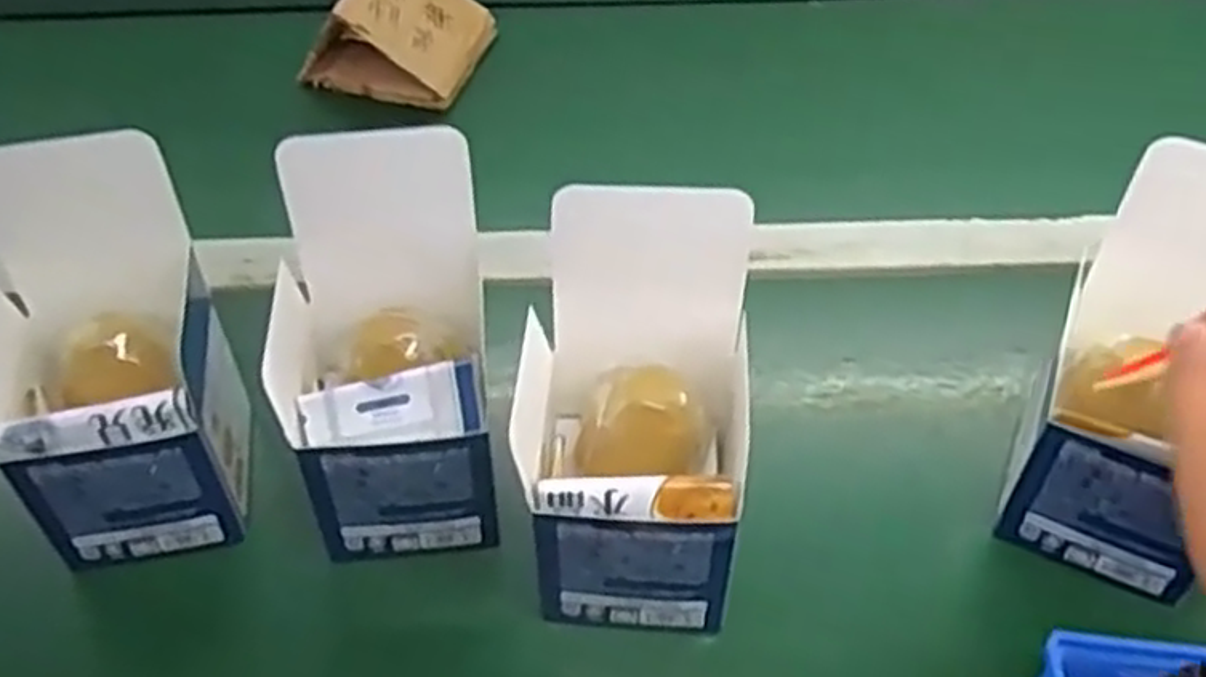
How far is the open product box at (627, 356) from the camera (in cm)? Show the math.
Endpoints: (636, 187), (625, 627)
True size ≈ 18.7 cm
Size in the image = √((636 − 625)² + (627 − 187)²) = 440 px
Focal length ≈ 1040 px
Distance from the camera = focal length × true size / size in the image = 1040 × 18.7 / 440 = 44.2 cm
